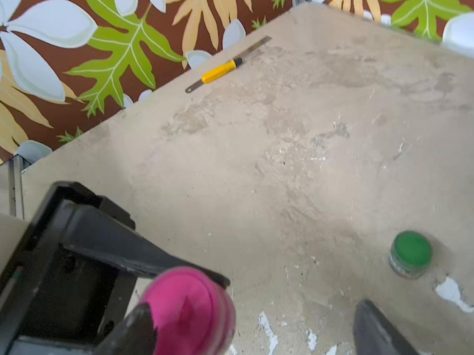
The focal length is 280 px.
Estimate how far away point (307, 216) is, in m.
0.342
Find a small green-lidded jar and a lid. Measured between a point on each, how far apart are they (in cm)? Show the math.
Small green-lidded jar: at (410, 254), depth ≈ 25.8 cm
Lid: at (180, 296), depth ≈ 10.6 cm
Offset in the image plane ≈ 17.7 cm
Depth offset = 25.8 − 10.6 = 15.2 cm
Straight-line distance = √(offset in the image plane² + depth offset²) = √(17.7² + 15.2²) = 23.3 cm
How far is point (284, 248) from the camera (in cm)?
32.4
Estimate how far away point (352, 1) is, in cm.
64.0
